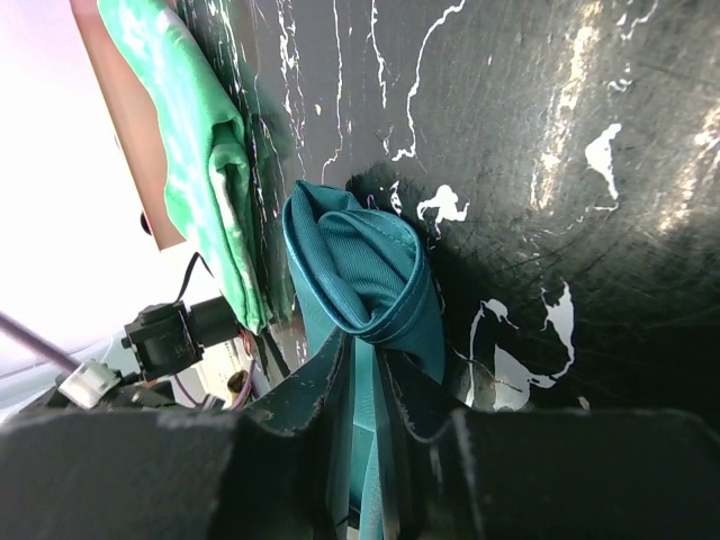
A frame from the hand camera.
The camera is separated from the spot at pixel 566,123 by 7.6 cm.
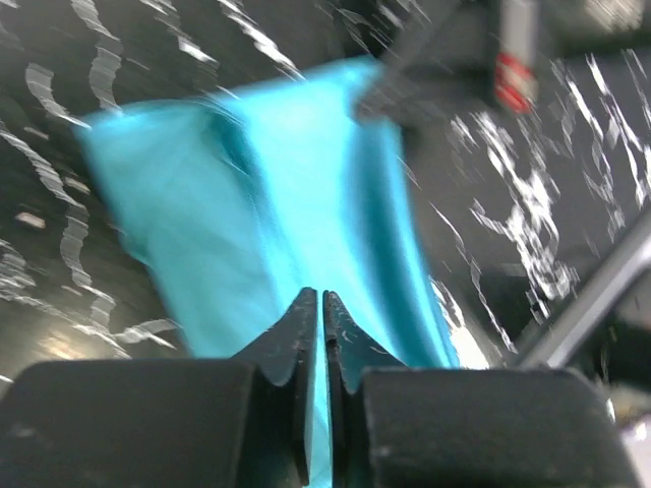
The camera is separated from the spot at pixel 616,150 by 37.4 cm.
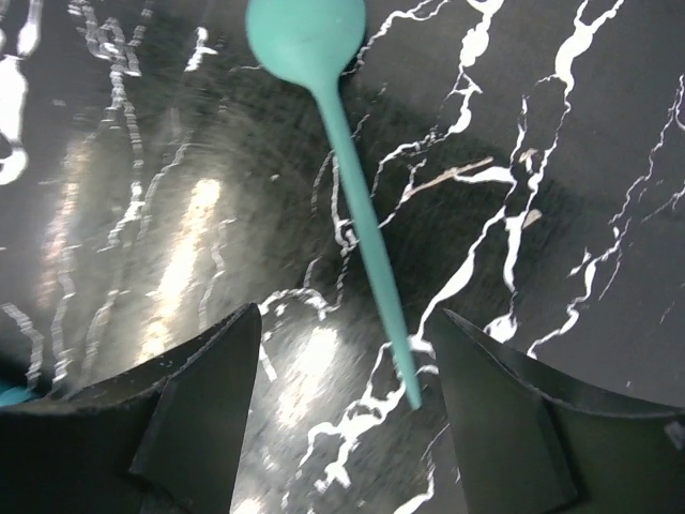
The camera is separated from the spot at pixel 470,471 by 10.4 cm.
